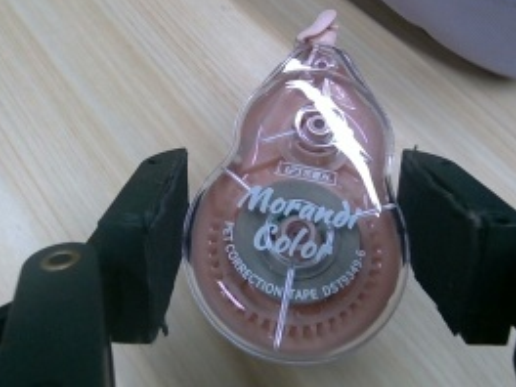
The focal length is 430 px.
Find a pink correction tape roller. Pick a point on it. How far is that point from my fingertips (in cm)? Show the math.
Where the fingertips would meet: pixel (290, 176), depth ≈ 11.2 cm
Pink correction tape roller: pixel (296, 257), depth ≈ 7.8 cm
Forward = object depth - fingertip depth = 7.8 - 11.2 = -3.4 cm
Right of the fingertips ≈ -0.2 cm
Down from the fingertips ≈ 1.3 cm
Total distance = √(forward² + right² + down²) = √((-3.4)² + (-0.2)² + 1.3²) = 3.6 cm
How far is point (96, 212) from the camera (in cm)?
13.5
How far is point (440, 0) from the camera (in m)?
0.143
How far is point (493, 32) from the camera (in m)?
0.144
